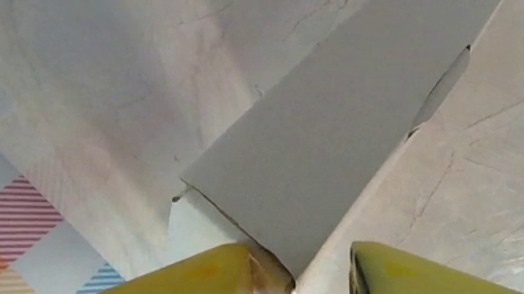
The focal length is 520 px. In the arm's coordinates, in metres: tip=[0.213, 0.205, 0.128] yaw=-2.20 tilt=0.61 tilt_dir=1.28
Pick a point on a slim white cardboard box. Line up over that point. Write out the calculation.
Slim white cardboard box: pixel (288, 169)
Going straight down, the gripper lands at: (302, 267)
Offset right in the picture ≈ -0.010 m
Offset up in the picture ≈ 0.012 m
Picture right, in the arm's axes = (cos(yaw), sin(yaw)) = (cos(-2.20), sin(-2.20)) = (-0.589, -0.808)
Picture up, in the arm's axes = (-sin(yaw), cos(yaw)) = (0.808, -0.589)
Move = offset right × picture right + offset up × picture up = -0.010 × (-0.589, -0.808) + 0.012 × (0.808, -0.589) = (0.016, 0.001) m
Target = tip + move = (0.213, 0.205) + (0.016, 0.001) = (0.229, 0.206) m
Length of the move = √(0.016² + 0.001²) = 0.016 m
Lined up to begin with (within 0.02 m)? 0.016 < 0.02, so yes
